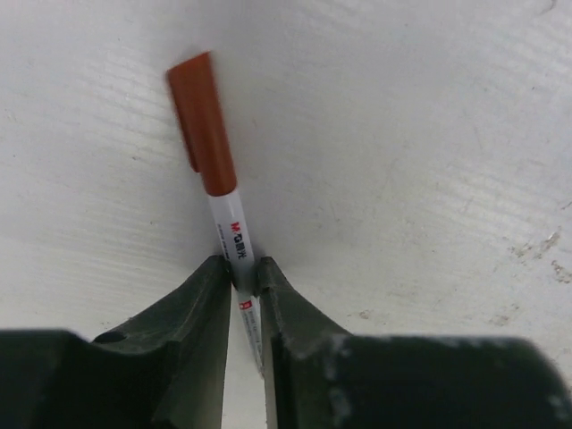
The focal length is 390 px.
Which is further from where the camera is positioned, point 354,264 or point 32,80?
point 354,264

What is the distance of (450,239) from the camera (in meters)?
0.15

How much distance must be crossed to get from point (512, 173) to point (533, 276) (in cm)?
5.4

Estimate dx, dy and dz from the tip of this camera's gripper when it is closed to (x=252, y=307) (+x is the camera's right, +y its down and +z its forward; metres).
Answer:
(0.003, 0.019, 0.008)

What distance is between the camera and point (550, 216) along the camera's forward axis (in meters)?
0.15

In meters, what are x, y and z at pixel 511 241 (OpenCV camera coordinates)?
(0.086, 0.011, 0.155)

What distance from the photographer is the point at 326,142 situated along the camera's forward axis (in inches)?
4.96

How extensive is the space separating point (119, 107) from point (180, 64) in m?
0.03

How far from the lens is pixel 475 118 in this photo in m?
0.13

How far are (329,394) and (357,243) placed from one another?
120 millimetres

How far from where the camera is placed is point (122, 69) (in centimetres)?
10.8

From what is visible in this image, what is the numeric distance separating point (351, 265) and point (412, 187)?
0.127 feet

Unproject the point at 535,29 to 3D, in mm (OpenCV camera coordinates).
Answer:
(69, -51, 113)

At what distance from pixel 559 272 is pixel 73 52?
0.637ft

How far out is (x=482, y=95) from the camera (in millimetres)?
122

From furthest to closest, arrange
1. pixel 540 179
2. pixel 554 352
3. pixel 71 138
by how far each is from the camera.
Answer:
pixel 554 352 > pixel 540 179 > pixel 71 138

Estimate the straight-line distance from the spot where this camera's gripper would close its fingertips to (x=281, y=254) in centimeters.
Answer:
1.5

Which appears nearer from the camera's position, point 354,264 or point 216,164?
point 216,164

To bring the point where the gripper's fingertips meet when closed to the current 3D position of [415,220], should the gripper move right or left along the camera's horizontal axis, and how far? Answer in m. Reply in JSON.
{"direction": "right", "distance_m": 0.064}

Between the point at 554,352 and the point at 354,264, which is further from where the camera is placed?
the point at 554,352

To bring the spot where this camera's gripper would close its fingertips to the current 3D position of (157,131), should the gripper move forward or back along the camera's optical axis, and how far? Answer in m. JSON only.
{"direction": "back", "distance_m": 0.030}

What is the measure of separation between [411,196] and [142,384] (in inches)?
4.51

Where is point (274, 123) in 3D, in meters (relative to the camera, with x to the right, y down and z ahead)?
(-0.004, -0.028, 0.121)

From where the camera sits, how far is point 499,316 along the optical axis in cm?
17.8

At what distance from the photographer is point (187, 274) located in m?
0.15

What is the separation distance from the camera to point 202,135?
4.53 inches

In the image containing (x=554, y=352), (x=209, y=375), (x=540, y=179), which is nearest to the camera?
(x=209, y=375)
